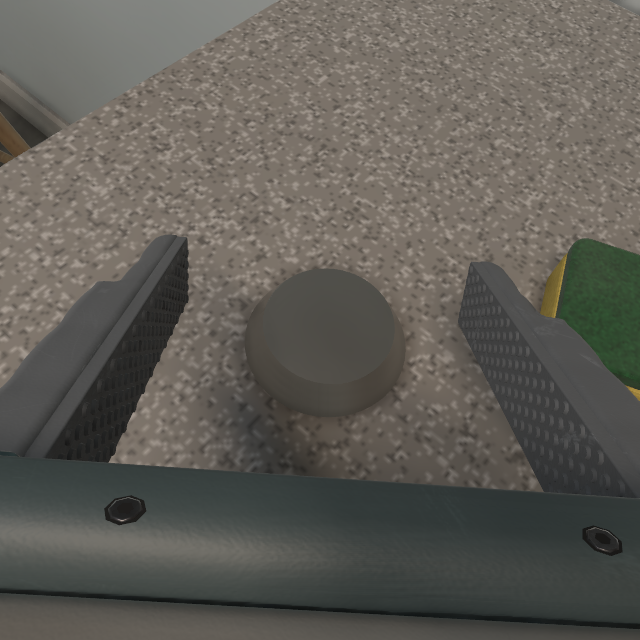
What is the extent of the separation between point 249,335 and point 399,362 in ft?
0.217

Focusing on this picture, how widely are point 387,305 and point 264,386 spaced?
6.3 cm

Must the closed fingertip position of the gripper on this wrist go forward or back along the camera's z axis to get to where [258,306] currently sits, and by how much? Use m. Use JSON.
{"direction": "forward", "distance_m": 0.056}

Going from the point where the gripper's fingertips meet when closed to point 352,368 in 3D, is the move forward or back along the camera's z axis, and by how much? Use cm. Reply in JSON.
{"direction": "forward", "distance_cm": 3.2}

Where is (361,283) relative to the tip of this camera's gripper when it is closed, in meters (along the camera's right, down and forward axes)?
(0.016, -0.002, 0.053)

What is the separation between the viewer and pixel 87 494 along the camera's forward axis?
0.072 metres

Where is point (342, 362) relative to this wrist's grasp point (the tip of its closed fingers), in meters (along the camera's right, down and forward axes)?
(0.007, 0.031, 0.033)

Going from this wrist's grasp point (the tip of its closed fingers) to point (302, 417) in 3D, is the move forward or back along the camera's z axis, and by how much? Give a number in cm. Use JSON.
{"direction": "forward", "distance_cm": 3.8}

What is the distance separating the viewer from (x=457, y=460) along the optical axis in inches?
9.54

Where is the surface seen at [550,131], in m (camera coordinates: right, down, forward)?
(0.135, -0.111, 0.346)

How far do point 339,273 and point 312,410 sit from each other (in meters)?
0.062

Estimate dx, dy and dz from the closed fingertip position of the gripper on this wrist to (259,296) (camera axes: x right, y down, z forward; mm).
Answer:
(-31, 3, 66)

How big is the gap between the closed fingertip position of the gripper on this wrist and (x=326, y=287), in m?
0.051

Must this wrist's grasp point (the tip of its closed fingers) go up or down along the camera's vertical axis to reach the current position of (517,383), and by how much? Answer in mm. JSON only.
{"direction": "down", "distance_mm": 30}

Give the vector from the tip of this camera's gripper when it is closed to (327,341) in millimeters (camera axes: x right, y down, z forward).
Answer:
(1, 23, 37)

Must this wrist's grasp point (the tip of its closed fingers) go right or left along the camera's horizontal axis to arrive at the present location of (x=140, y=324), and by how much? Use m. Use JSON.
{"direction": "left", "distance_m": 0.047}

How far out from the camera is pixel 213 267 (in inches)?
11.01

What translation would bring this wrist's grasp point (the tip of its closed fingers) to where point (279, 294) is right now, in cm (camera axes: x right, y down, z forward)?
(-2.0, 0.3, 4.7)

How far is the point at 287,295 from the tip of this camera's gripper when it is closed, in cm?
5.0

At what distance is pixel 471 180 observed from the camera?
321mm
